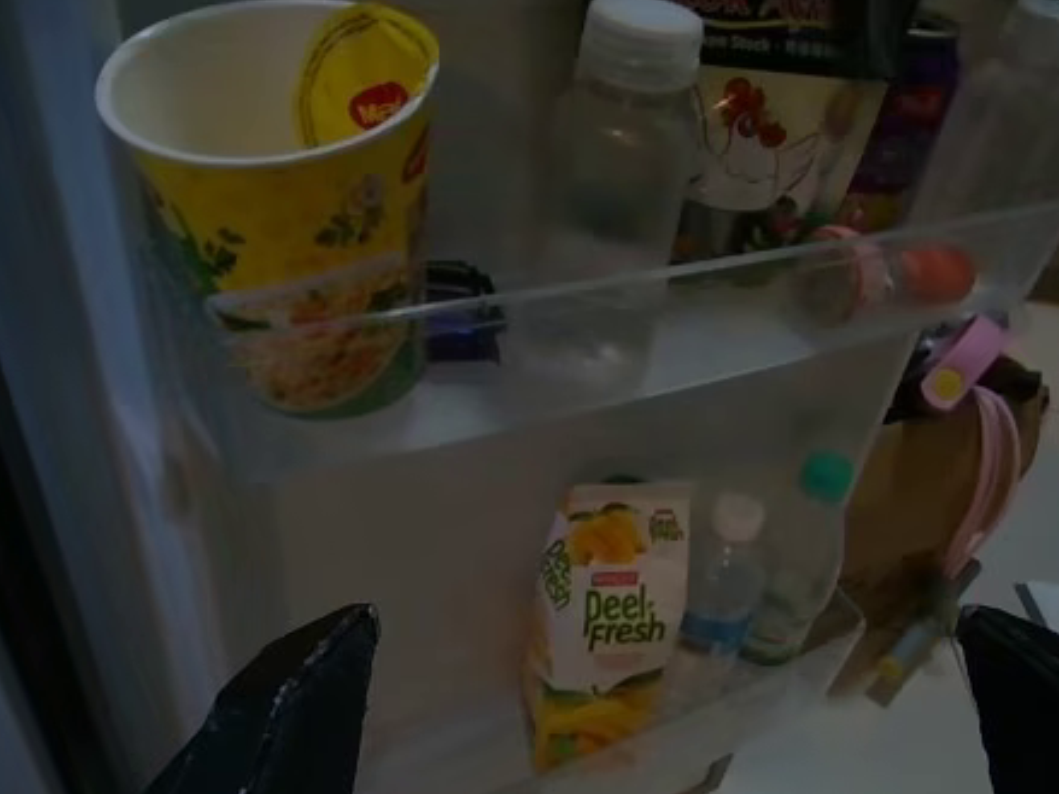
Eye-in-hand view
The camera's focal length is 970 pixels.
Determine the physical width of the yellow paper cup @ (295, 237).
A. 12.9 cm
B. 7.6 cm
B.
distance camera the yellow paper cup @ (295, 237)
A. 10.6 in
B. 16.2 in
A.
